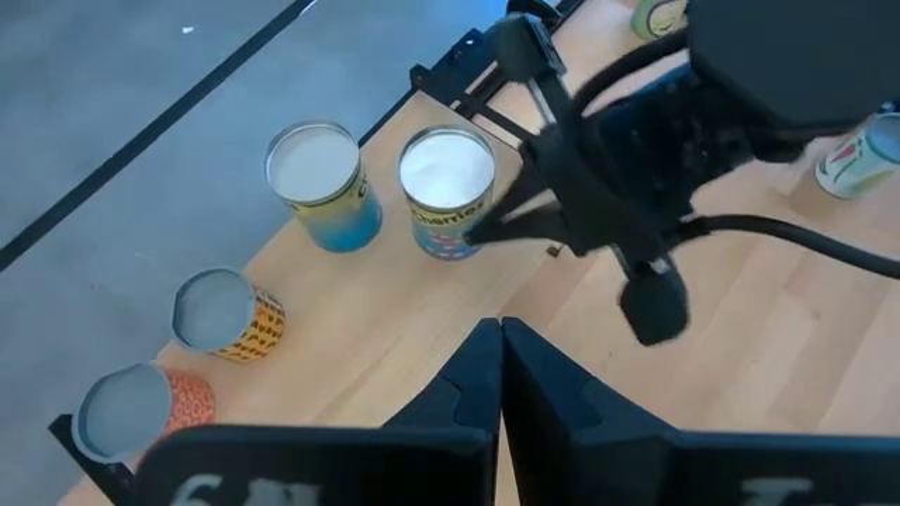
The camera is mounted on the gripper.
The cream can at column 449, row 193 appears at a camera distance of 0.29 meters.
The red can at column 138, row 409 appears at a camera distance of 0.30 meters.
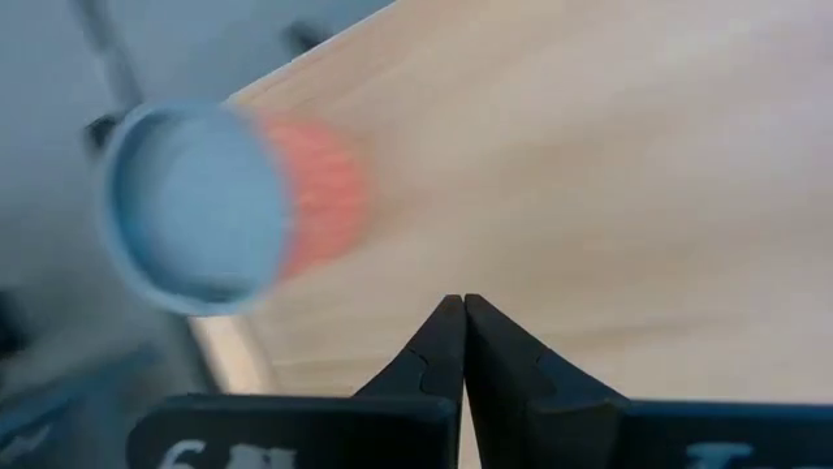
The pink-red can at column 208, row 207 appears at a camera distance of 0.12 meters.
